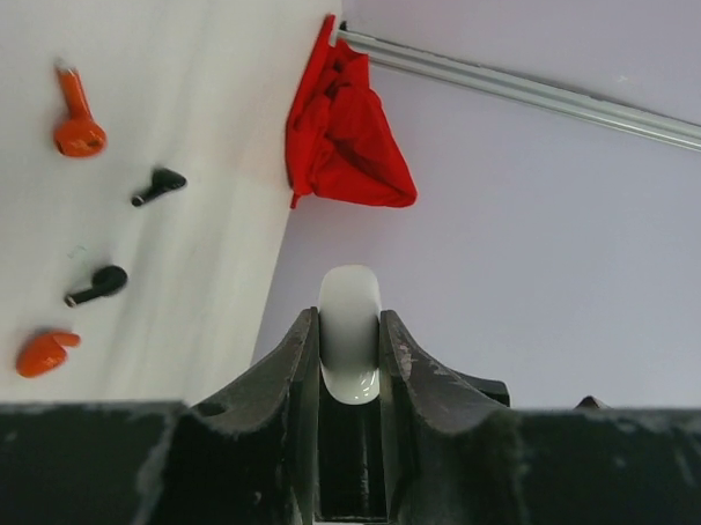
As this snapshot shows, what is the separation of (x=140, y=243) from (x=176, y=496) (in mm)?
234

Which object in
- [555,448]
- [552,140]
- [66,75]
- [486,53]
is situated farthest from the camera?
[552,140]

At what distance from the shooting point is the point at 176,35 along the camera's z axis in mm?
224

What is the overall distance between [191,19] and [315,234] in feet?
1.737

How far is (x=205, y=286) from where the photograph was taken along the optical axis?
377mm

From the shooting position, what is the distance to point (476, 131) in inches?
29.68

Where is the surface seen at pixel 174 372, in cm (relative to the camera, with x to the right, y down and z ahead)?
(-13.9, 8.7, 35.7)

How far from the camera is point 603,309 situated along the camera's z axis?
2.465ft

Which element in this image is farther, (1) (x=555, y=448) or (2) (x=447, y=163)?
(2) (x=447, y=163)

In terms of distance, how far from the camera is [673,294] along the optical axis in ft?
2.463

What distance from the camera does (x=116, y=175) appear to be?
0.673 ft

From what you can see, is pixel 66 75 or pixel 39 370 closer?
pixel 66 75

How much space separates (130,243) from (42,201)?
0.237ft

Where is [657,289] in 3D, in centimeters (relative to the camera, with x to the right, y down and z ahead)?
(52.1, 4.6, 75.1)

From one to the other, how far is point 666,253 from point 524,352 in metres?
0.295

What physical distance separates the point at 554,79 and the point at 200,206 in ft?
2.133

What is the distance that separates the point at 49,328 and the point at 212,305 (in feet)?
0.747

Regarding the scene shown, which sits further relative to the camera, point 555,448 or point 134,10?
point 134,10

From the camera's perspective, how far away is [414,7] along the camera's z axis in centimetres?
63.5

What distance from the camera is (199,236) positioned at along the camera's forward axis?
0.334 metres

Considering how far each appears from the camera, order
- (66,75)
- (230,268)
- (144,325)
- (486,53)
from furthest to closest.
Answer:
(486,53)
(230,268)
(144,325)
(66,75)

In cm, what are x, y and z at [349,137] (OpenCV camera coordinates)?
(-0.1, -16.5, 59.1)

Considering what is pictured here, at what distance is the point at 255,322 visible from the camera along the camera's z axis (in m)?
0.653
